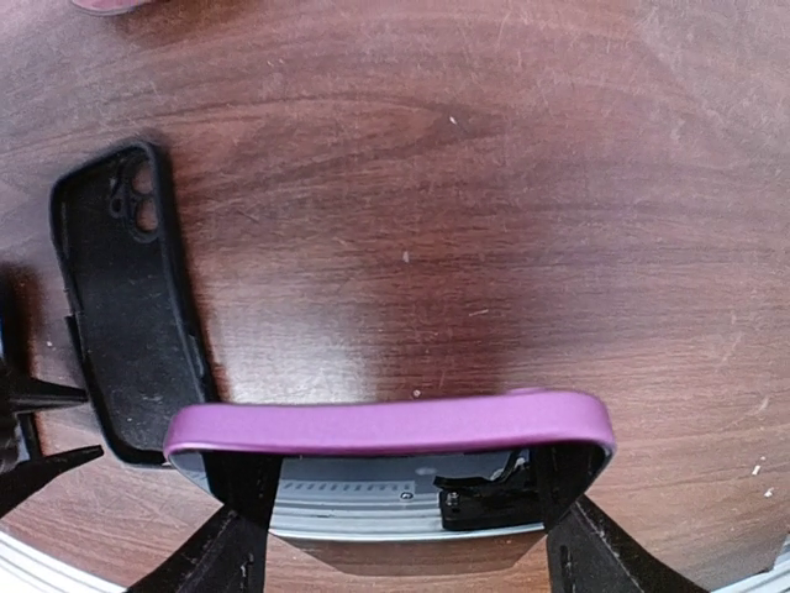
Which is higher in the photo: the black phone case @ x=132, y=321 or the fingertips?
The black phone case @ x=132, y=321
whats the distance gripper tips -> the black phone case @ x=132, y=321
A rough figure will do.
Roughly 0.15 metres
